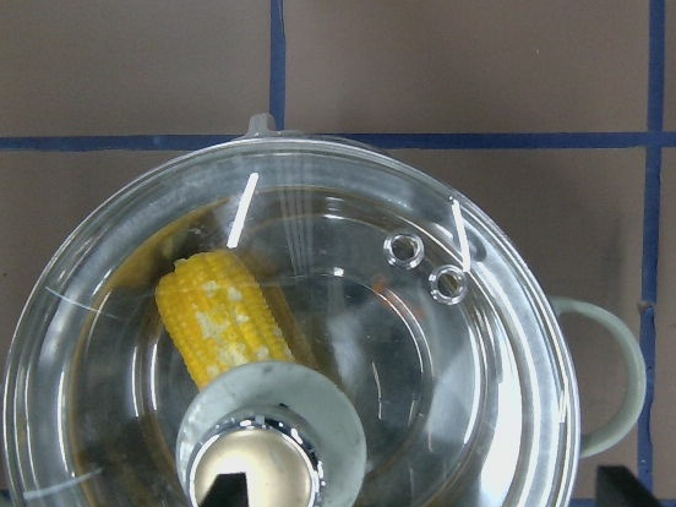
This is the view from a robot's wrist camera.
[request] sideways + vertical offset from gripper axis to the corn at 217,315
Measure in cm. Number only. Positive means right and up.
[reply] -9.0, 2.5
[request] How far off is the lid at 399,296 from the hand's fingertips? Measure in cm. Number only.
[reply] 17.4
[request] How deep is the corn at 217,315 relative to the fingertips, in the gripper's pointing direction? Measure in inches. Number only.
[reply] 4.9
